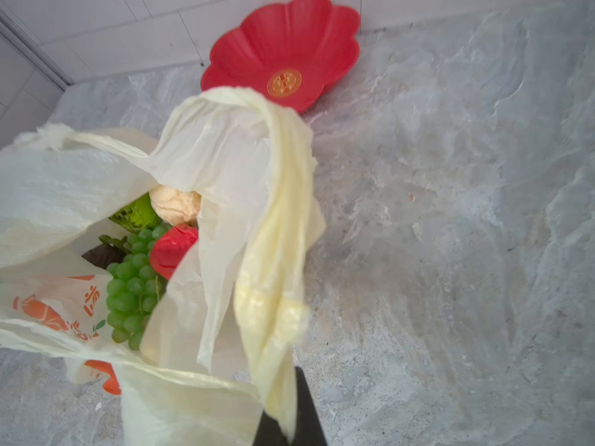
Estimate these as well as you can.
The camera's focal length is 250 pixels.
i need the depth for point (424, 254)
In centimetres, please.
Around 27.9cm.
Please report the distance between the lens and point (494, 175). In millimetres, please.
Around 300mm.
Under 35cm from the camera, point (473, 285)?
Yes.
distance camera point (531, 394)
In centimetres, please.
Around 21.6cm.
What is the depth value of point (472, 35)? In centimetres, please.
Around 39.3cm.
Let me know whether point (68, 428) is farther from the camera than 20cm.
Yes.
